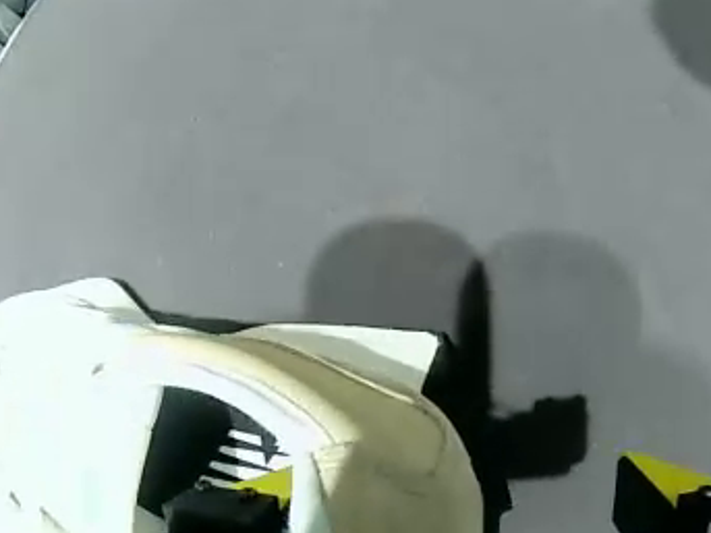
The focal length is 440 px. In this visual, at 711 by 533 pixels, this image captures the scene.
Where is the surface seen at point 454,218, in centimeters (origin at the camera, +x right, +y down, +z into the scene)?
(3.8, -1.9, 16.7)

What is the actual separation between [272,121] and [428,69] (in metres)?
0.072

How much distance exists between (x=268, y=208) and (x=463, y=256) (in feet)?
0.274

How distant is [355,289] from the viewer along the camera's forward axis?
0.563ft

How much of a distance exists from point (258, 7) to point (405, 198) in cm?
13.9

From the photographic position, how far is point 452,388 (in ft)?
0.522

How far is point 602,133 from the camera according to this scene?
159mm

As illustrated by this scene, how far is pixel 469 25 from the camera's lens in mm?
177

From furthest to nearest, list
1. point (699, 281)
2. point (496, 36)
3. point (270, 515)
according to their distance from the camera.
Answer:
point (496, 36) → point (699, 281) → point (270, 515)

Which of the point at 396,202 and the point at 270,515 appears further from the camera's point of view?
the point at 396,202

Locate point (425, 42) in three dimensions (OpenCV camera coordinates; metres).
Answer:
(0.026, -0.102, 0.180)

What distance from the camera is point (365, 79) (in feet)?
0.601

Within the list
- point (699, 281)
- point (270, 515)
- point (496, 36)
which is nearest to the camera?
point (270, 515)

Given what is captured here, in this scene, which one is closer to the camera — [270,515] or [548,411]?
[270,515]

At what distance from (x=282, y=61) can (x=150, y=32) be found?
0.350ft

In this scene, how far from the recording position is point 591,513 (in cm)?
14.0

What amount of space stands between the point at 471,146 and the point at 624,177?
0.066 meters

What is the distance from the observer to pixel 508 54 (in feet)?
0.564

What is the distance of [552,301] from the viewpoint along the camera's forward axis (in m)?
0.155

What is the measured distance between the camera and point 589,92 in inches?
6.39

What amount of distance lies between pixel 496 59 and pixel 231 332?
0.163 meters

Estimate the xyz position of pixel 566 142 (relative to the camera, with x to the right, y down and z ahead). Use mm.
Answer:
(84, -54, 162)
